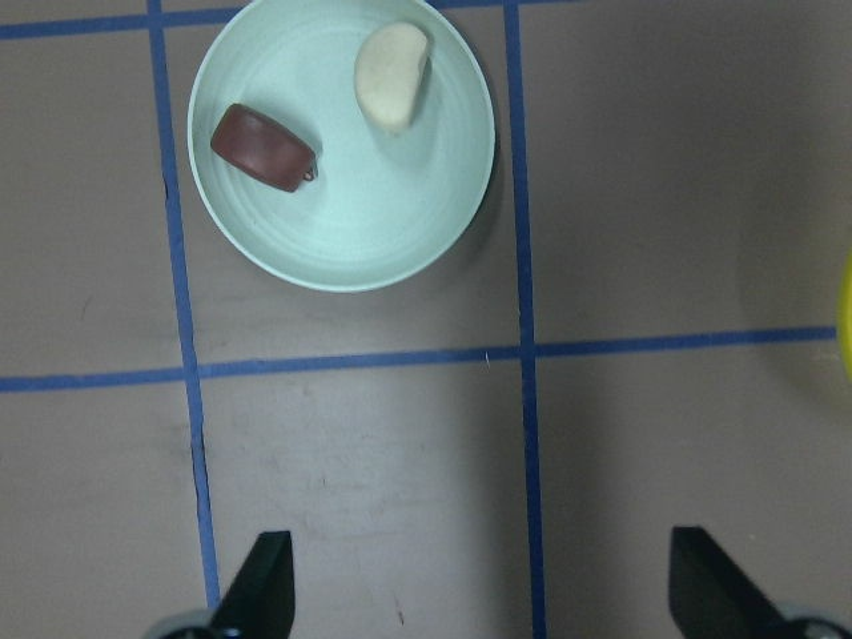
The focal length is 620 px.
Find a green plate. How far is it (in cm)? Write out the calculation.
Position in the image: (389, 203)
Endpoints: (189, 145), (493, 145)
Span in the image = 493 − 189 = 304 px
True span ≈ 19.9 cm
Depth = focal length × true span / span in the image = 620 × 19.9 / 304 = 40.6 cm
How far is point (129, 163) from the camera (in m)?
0.426
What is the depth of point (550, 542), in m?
0.455
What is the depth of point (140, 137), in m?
0.424
